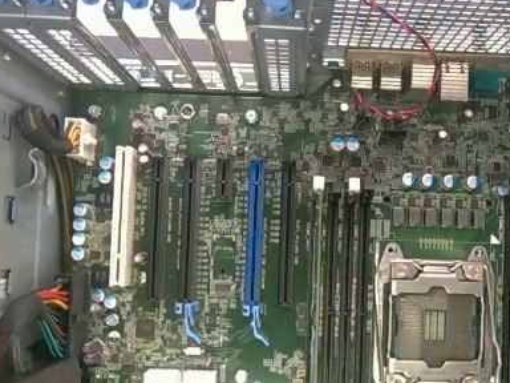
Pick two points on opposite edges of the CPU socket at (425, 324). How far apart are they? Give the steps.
Physical size ≈ 7.7 cm
Endpoints: (377, 324), (495, 326)
Size in pixels = √((495 - 377)² + (326 - 324)²) = 118 px
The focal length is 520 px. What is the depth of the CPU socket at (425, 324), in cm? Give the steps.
Distance = focal length × physical size / size in pixels = 520 × 7.7 / 118 = 33.9 cm
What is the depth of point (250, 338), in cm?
33.4
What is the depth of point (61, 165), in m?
0.322
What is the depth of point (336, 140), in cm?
33.2
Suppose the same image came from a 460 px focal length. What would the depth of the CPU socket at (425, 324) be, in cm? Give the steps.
Distance = focal length × physical size / size in pixels = 460 × 7.7 / 118 = 30.0 cm
